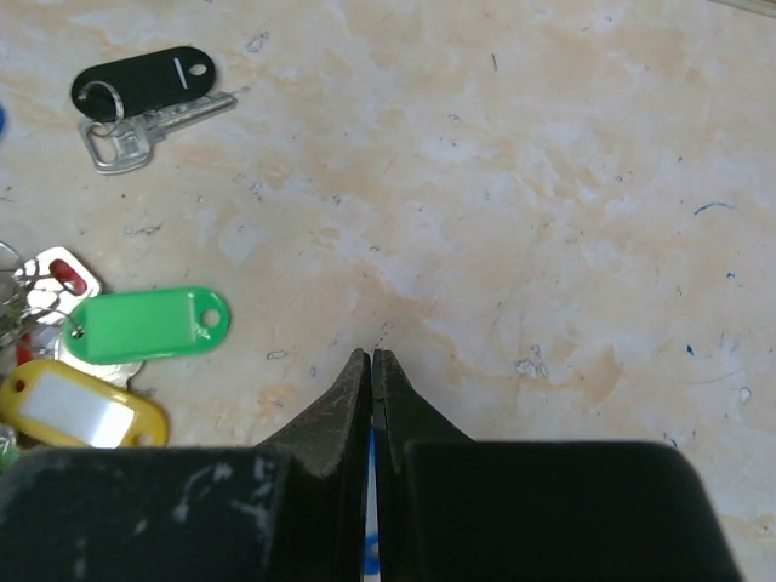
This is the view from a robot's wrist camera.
Input: distance from camera to the black-tagged key located at <149, 81>? [centimeters]
Output: 16.4 cm
Input: distance from camera to the green key located at <119, 327>? [centimeters]
Output: 14.7 cm
Input: Tell me how wide the green key located at <119, 327> is. [centimeters]
Output: 2.2 cm
